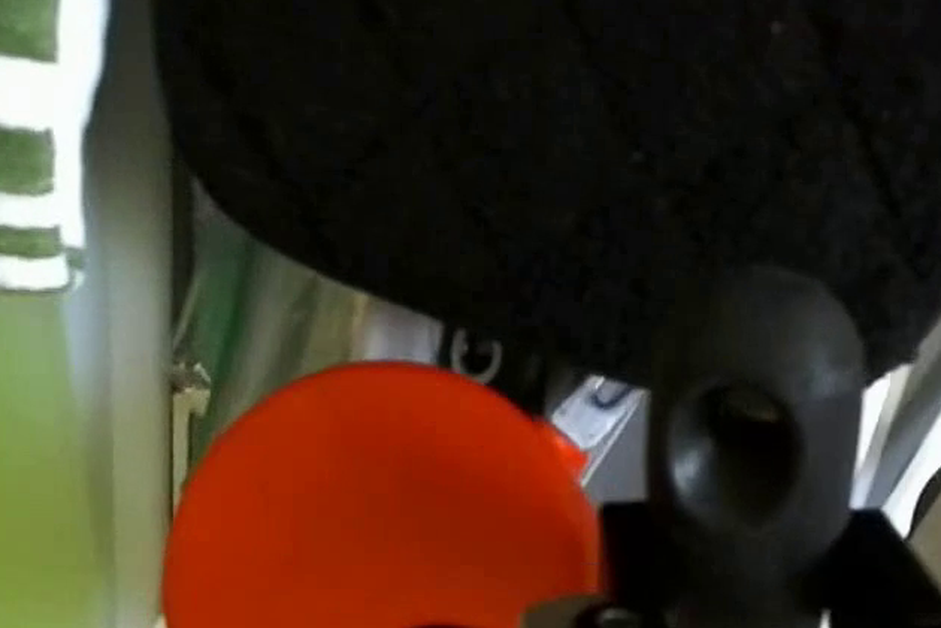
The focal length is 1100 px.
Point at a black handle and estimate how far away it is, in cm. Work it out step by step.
Location: (761, 355)
Endpoints: (649, 489), (847, 514)
Size in pixels = √((847 - 649)² + (514 - 489)²) = 200 px
Physical size ≈ 2.8 cm
Distance = focal length × physical size / size in pixels = 1100 × 2.8 / 200 = 15.4 cm
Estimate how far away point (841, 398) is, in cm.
15.1
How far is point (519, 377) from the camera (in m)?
0.268
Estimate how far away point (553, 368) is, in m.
0.266
